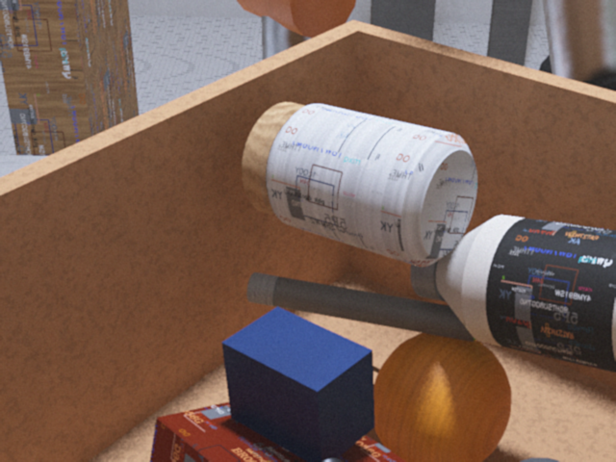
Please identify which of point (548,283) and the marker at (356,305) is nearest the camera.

point (548,283)

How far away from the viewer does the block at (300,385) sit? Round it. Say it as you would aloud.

thirty-seven centimetres

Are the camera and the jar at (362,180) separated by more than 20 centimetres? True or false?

true

